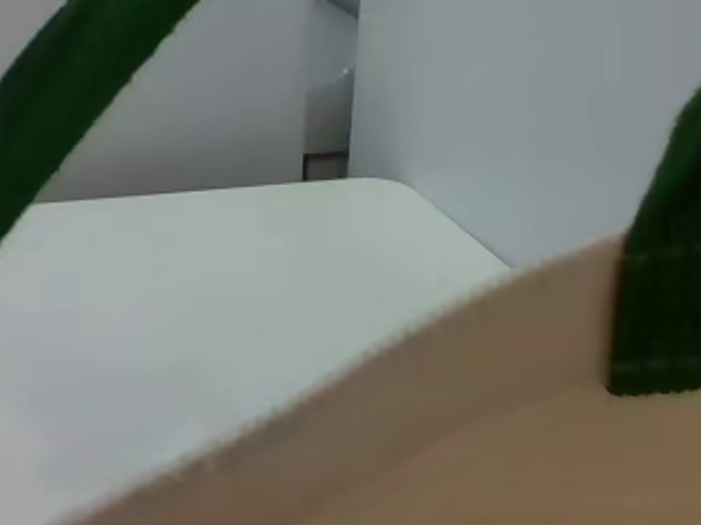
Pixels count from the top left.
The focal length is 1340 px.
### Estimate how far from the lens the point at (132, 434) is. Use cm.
54.0

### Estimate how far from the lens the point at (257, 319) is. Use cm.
64.4

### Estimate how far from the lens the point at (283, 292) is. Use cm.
67.5

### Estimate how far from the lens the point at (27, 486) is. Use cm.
50.2

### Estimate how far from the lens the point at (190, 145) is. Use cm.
86.3

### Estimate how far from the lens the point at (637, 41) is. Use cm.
60.3

